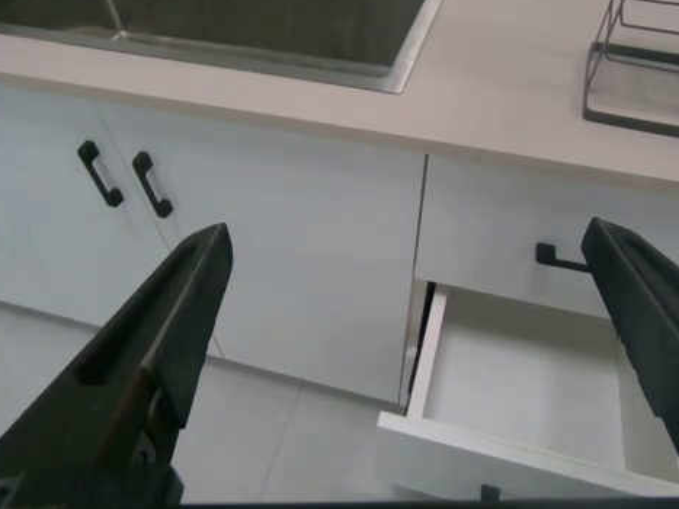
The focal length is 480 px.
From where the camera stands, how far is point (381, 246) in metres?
0.553

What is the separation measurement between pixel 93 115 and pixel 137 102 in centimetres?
8.8

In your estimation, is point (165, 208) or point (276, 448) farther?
point (276, 448)

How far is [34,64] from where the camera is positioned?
0.509 meters

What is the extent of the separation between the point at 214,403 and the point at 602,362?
75.2 centimetres

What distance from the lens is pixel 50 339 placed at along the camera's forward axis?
44.87 inches

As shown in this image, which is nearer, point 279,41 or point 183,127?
point 183,127

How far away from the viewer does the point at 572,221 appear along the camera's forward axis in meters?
0.440

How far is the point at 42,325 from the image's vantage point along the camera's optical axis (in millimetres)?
1161

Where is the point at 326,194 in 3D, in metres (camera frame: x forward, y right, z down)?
(0.511, -0.013, -0.065)

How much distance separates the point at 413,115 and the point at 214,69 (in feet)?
0.683

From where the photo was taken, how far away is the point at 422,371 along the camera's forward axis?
613 millimetres

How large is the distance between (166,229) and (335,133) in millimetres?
338

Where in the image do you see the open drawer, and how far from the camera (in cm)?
[537,384], 67.3 cm

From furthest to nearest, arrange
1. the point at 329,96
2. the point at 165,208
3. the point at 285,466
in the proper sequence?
the point at 285,466 → the point at 165,208 → the point at 329,96

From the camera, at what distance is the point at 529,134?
0.404 meters

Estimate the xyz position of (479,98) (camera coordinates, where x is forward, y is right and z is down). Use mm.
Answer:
(442, 132, -148)

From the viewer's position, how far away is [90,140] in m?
0.565
